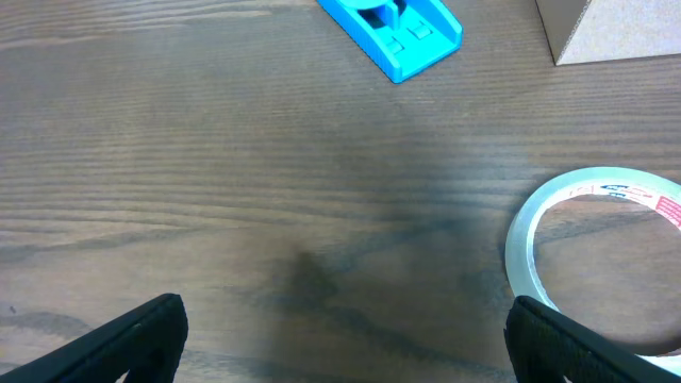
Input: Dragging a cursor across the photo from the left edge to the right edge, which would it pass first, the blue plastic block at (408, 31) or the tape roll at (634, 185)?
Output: The blue plastic block.
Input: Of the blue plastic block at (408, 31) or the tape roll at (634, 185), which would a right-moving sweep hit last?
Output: The tape roll.
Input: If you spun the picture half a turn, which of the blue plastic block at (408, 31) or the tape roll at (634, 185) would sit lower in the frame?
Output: The blue plastic block.
